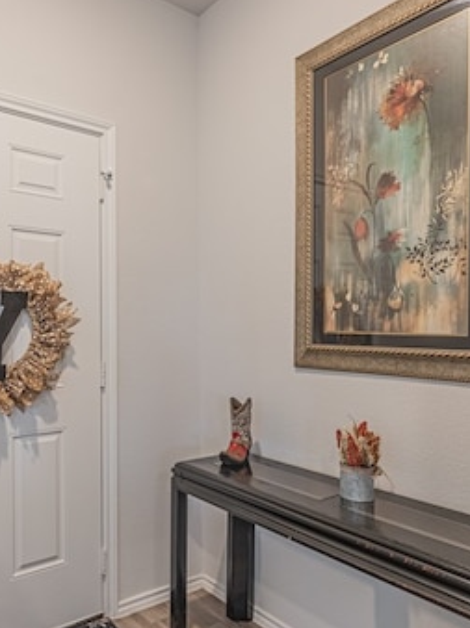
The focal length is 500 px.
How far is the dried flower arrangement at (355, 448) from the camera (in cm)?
157.3
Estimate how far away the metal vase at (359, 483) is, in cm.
156.2
